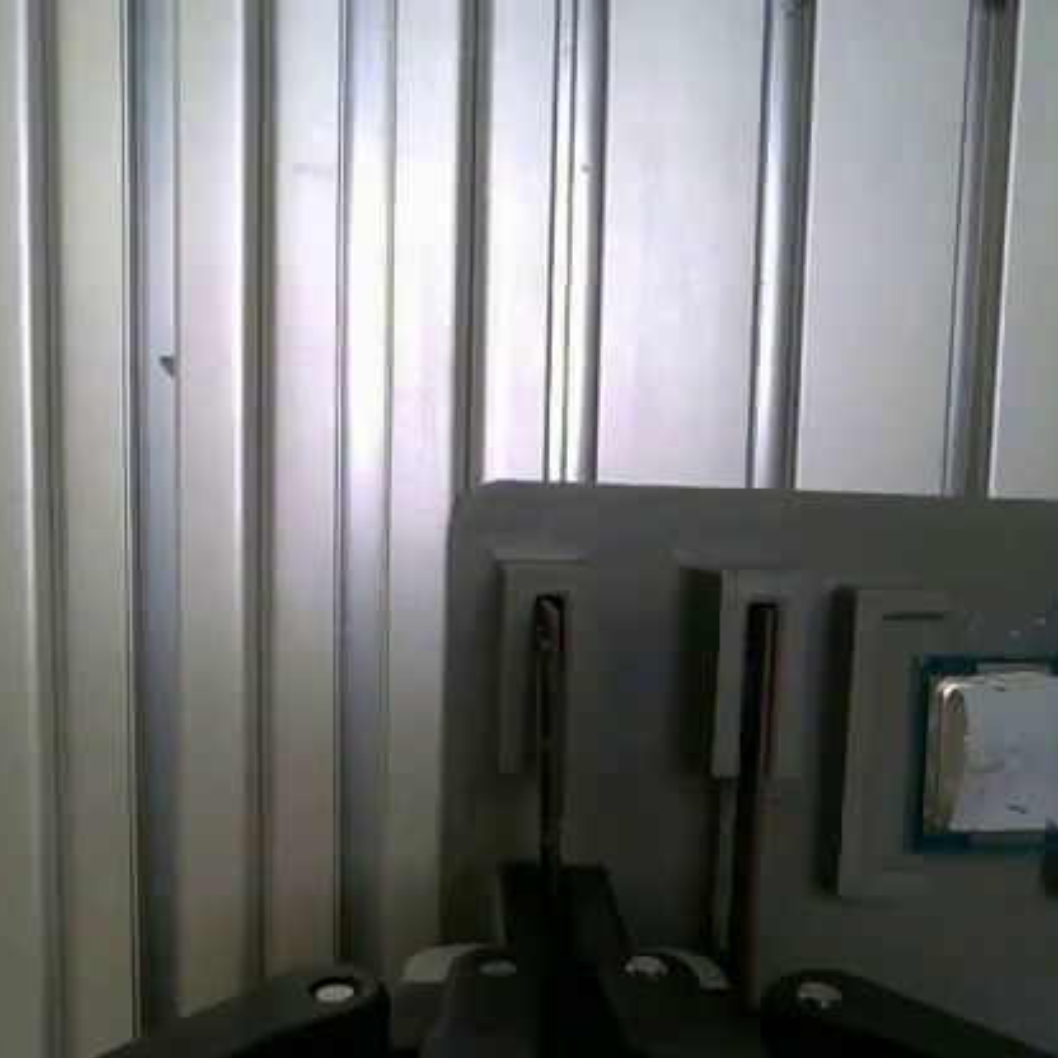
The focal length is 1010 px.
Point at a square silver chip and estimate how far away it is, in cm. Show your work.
Position in the image: (1010, 761)
Endpoints: (1006, 836), (1014, 668)
Size in pixels = √((1014 - 1006)² + (836 - 668)²) = 168 px
Real size ≈ 3.1 cm
Depth = focal length · real size / size in pixels = 1010 · 3.1 / 168 = 18.6 cm
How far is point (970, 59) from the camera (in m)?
0.187
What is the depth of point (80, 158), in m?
0.182
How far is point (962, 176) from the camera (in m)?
0.189
